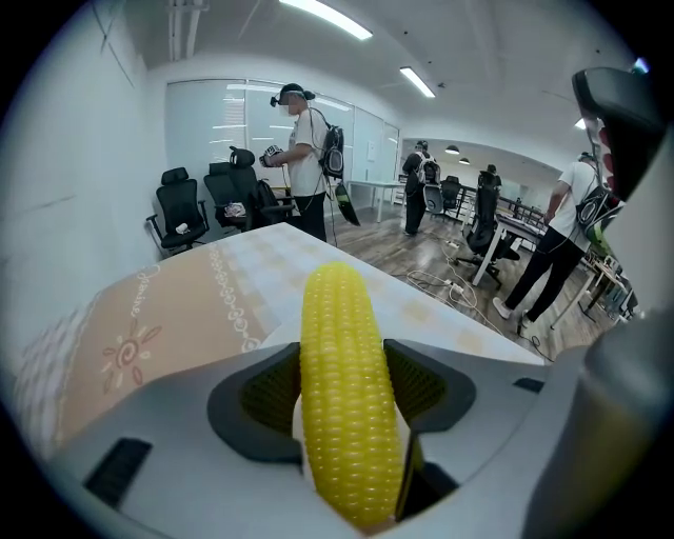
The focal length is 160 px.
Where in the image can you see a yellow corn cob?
(344, 390)

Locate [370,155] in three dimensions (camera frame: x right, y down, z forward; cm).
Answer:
(69.1, -248.9, 309.9)

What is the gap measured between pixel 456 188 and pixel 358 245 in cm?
306.8

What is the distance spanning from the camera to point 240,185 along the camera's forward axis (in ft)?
3.407

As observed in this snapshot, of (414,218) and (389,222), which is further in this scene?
(389,222)

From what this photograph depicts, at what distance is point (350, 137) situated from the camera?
2598mm

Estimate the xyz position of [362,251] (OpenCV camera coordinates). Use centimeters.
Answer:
(28.8, -19.5, 191.7)

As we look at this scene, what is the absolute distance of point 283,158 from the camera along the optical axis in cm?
99.0

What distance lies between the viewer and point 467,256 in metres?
1.873

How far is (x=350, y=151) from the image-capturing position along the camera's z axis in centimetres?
274.1

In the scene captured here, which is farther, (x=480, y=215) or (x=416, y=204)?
(x=416, y=204)

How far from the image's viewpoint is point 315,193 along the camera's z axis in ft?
3.740

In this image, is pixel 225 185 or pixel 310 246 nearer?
pixel 310 246

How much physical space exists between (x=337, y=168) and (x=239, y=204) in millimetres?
1411

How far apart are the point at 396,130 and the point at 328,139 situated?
12.474 feet

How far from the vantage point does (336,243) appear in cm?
210.3

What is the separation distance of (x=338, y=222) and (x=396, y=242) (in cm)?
117.3

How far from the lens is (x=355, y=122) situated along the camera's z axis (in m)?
2.484
